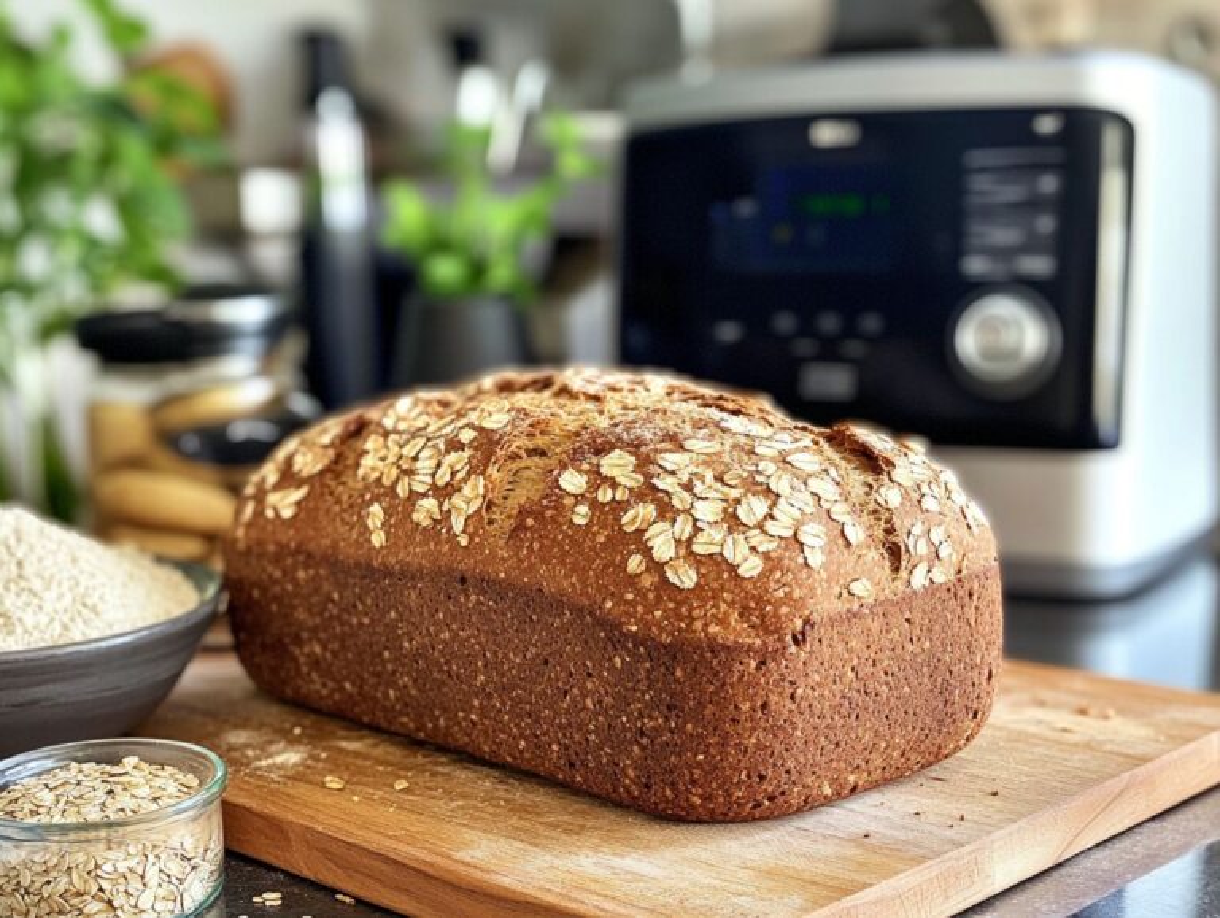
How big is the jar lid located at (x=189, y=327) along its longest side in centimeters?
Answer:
About 10.0 cm
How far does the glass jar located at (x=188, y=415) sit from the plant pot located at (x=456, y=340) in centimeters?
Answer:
About 28.8 cm
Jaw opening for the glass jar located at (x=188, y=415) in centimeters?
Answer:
About 10.5 cm
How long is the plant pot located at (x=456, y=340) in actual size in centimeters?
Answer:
About 7.6 cm
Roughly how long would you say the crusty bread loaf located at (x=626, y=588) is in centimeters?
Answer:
About 27.1 cm
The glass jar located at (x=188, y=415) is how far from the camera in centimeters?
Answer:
About 110.0 cm
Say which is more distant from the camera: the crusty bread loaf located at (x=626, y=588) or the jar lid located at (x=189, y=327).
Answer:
The jar lid
